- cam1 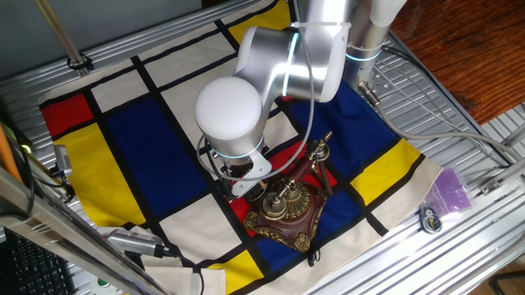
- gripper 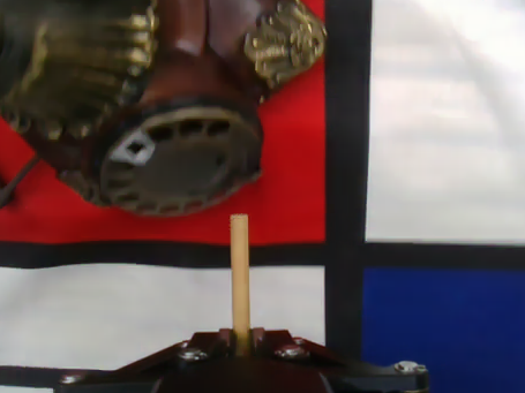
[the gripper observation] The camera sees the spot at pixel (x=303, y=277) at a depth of 15 inches.
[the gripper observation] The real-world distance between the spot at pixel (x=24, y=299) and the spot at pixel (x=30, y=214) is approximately 3 inches.
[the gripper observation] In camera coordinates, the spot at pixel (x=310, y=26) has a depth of 12 inches.
